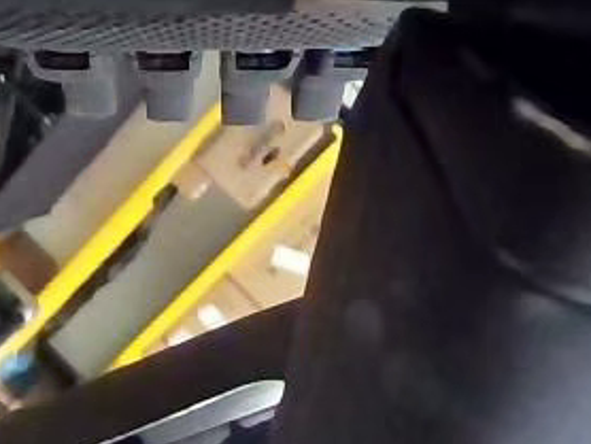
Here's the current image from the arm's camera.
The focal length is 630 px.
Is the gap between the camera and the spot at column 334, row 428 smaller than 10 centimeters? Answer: Yes
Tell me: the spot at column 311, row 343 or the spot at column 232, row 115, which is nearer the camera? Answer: spot at column 311, row 343
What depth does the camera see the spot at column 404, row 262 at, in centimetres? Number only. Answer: 6.0
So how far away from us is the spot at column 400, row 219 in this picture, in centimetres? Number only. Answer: 6.0
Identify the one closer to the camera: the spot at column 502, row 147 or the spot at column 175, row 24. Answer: spot at column 502, row 147
